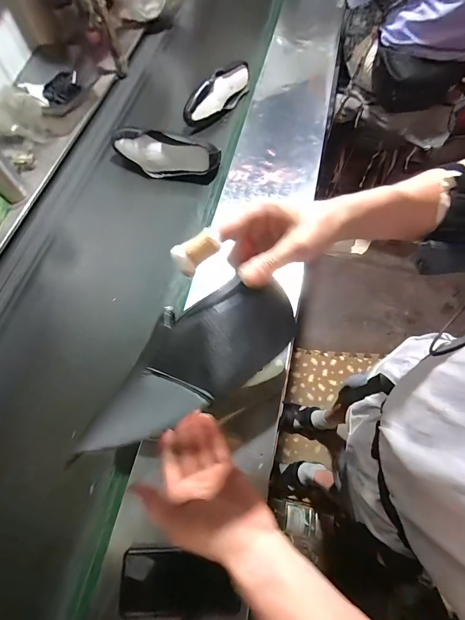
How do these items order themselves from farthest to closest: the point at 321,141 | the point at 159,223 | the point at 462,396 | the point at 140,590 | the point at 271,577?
the point at 159,223 > the point at 321,141 > the point at 140,590 > the point at 462,396 > the point at 271,577

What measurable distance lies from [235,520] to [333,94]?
1.253 meters

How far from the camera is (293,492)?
127.3 cm

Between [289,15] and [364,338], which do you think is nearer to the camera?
[289,15]

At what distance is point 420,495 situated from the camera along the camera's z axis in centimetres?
30.3

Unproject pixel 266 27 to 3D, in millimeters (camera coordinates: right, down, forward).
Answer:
(124, -1035, 1160)

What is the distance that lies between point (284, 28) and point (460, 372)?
4.330 feet

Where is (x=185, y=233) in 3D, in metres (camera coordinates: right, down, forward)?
(-0.164, -0.262, 1.061)

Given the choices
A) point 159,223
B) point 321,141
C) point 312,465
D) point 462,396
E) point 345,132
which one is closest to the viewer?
point 462,396

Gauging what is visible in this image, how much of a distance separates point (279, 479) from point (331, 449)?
0.268 m

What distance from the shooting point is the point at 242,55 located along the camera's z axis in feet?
4.047

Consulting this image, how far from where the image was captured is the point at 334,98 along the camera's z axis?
3.501 feet

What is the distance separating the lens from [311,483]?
3.791ft

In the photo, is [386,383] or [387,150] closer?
[386,383]

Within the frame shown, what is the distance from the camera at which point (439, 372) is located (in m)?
0.351

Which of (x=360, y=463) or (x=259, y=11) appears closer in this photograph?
(x=360, y=463)

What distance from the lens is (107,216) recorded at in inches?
39.49

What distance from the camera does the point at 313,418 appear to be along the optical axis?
1.260 metres

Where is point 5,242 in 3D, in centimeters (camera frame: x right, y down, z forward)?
(-58.1, -17.1, 76.4)

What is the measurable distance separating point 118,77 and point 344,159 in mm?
1086

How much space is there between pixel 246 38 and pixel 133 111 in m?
0.527

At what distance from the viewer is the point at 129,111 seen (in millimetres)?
1073

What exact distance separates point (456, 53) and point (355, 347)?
3.560 feet
